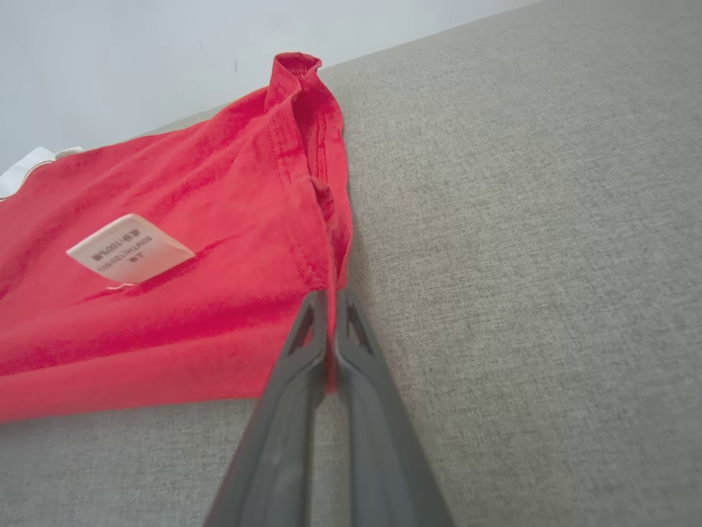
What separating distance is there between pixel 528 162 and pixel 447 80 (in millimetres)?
109

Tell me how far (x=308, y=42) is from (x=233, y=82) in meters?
0.123

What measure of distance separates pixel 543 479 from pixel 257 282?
4.49 inches

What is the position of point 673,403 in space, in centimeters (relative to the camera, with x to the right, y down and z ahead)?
(8.9, 3.9, 9.4)

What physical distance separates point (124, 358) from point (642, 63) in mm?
304

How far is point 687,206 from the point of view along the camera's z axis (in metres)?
0.133

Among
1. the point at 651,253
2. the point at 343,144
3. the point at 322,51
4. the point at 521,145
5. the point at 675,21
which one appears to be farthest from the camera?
the point at 322,51

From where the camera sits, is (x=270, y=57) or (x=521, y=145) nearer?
(x=521, y=145)

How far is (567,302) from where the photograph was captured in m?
0.120

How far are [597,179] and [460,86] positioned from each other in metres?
0.120

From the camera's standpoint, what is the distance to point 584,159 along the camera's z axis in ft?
0.532

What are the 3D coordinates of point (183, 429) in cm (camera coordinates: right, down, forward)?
(-6.3, 6.2, 12.8)

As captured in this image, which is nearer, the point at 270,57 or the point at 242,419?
the point at 242,419

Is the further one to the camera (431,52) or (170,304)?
(431,52)

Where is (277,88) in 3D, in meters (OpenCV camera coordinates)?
(-0.048, -0.114, 0.240)

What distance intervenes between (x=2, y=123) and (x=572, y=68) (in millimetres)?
769

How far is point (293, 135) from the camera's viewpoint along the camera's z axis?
20.7 cm

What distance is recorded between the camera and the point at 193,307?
0.473 feet

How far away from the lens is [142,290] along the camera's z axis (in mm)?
161

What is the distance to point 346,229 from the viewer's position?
16.1cm

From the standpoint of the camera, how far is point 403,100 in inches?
9.58

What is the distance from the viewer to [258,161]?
20.2cm

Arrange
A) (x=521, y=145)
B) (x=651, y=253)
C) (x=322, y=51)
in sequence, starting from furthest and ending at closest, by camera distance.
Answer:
1. (x=322, y=51)
2. (x=521, y=145)
3. (x=651, y=253)
